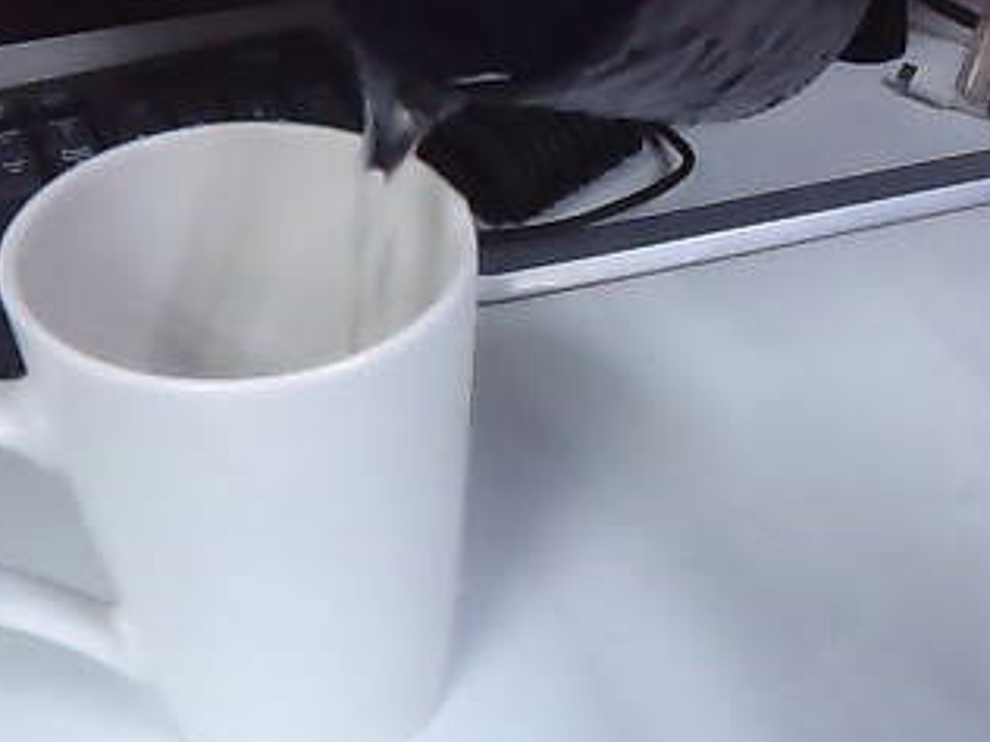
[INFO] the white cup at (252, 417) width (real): 4.0 inches
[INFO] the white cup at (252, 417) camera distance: 9.3 inches
